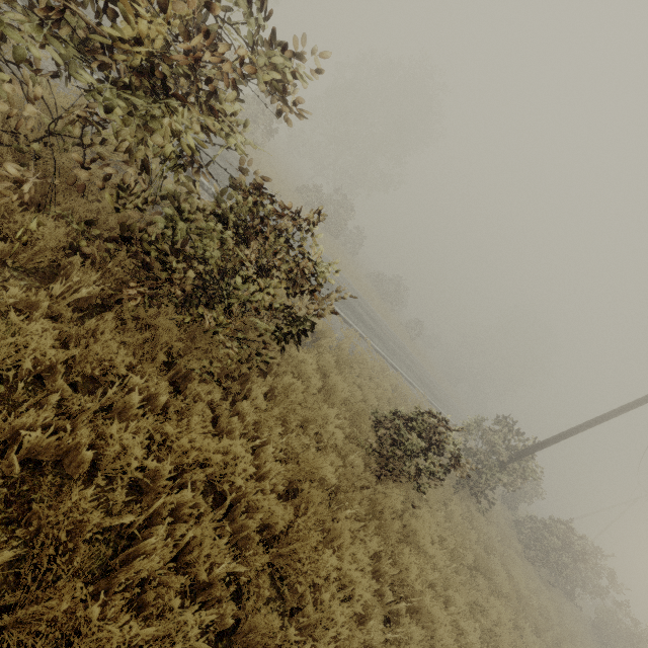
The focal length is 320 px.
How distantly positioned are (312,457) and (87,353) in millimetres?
3027

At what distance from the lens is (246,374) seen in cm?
516

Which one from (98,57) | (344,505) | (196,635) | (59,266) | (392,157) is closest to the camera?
(196,635)

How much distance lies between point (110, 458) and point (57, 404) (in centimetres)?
71

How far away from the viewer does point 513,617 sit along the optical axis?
8.80 metres

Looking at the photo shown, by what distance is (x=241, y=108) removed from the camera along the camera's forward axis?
462 centimetres

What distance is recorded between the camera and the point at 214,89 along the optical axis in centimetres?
321

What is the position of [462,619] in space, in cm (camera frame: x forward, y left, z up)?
(593, -253, -541)

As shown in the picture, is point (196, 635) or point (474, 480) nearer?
point (196, 635)

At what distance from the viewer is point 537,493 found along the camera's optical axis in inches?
799

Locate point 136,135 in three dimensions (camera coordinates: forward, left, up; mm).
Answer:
(2982, 1729, 1738)

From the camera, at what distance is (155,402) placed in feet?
11.3

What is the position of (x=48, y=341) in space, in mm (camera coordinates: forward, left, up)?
(2555, 2175, -140)

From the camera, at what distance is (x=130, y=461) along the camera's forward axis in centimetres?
261

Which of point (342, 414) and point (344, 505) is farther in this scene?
point (342, 414)

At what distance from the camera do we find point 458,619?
5969 mm

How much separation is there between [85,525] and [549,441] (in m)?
14.2

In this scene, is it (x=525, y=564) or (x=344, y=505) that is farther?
(x=525, y=564)

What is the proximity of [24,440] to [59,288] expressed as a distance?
5.42 ft

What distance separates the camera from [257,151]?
2034 centimetres

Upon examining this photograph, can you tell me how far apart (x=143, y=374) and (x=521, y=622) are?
38.6ft

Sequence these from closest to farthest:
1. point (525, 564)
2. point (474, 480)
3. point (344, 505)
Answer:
1. point (344, 505)
2. point (474, 480)
3. point (525, 564)

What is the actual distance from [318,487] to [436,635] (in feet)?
8.80
